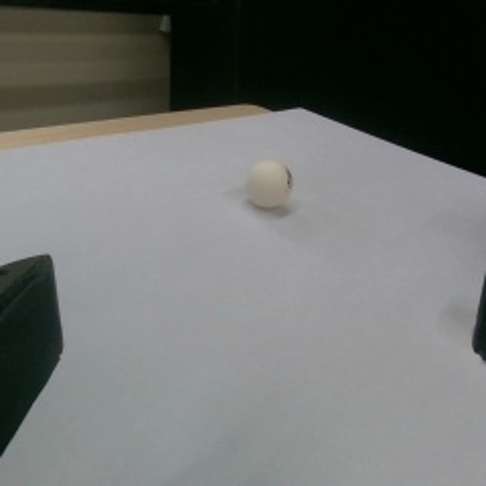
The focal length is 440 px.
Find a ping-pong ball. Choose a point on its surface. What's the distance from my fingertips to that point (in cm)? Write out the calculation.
Where the fingertips would meet: at (260, 272), depth ≈ 11.4 cm
Ping-pong ball: at (268, 177), depth ≈ 35.3 cm
Forward = object depth − fingertip depth = 35.3 − 11.4 = 23.9 cm
Right of the fingertips ≈ 2.6 cm
Down from the fingertips ≈ -6.0 cm
Distance = √(forward² + right² + down²) = √(23.9² + 2.6² + (-6.0)²) = 24.8 cm
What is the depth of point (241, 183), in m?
0.410
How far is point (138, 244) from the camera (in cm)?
30.4
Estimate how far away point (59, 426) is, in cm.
18.2
